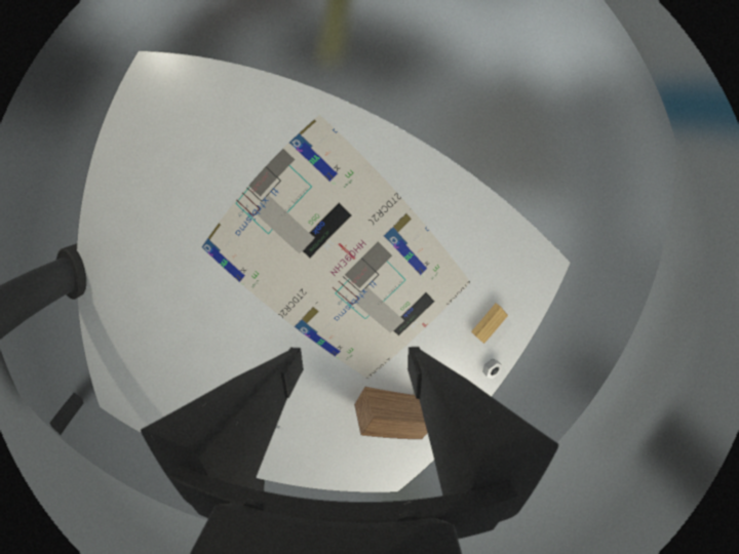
More than 0.9 m between the camera and the nut @ column 490, row 366?
A) Yes
B) No
Answer: B) No
Which is nearer in depth, pixel column 378, row 201 or pixel column 416, row 86?
A) pixel column 416, row 86
B) pixel column 378, row 201
Answer: B) pixel column 378, row 201
I want the depth gap: how far behind pixel column 341, row 78 is pixel column 623, row 158?
A) 0.094 m
B) 0.413 m
C) 0.197 m
Answer: B) 0.413 m
